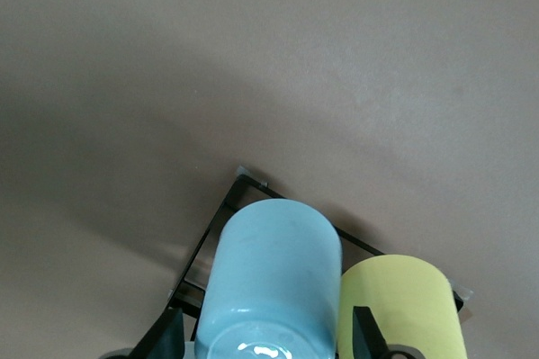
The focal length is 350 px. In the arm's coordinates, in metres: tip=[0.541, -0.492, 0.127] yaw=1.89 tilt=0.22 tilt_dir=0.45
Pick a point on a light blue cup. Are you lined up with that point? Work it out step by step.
Light blue cup: at (266, 334)
Spot straight below the gripper: (268, 319)
Gap right in the image ≈ 0.001 m
Gap up in the image ≈ 0.009 m (measured in the arm's xy plane; from this camera angle, the point appears below the landing spot)
Image right, in the arm's axes = (cos(yaw), sin(yaw)) = (cos(1.89), sin(1.89)) = (-0.314, 0.949)
Image up, in the arm's axes = (-sin(yaw), cos(yaw)) = (-0.949, -0.314)
Move = gap right * image right + gap up * image up = 0.001 * (-0.314, 0.949) + 0.009 * (-0.949, -0.314) = (-0.009, -0.002) m
New position = tip + move = (0.541, -0.492) + (-0.009, -0.002) = (0.532, -0.494) m
Length of the move = sqrt((-0.009)^2 + (-0.002)^2) = 0.009 m
Lined up (within 0.02 m)? 0.009 < 0.02, so yes
